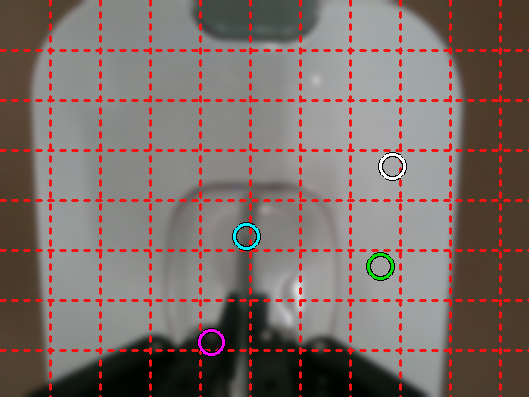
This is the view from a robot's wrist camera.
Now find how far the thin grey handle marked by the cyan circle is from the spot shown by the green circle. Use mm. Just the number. 80
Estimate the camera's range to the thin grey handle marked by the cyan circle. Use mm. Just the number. 179
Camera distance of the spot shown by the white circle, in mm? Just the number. 179
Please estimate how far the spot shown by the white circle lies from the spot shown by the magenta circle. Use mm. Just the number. 131
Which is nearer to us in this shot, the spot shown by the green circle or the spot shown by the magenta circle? spot shown by the magenta circle
